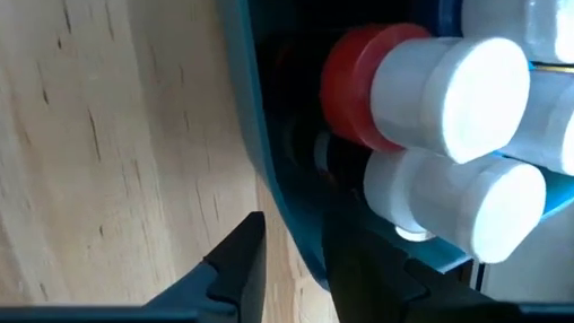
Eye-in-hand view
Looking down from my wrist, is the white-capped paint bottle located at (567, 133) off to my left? no
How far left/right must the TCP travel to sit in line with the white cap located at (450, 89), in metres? Should be 0.025 metres right.
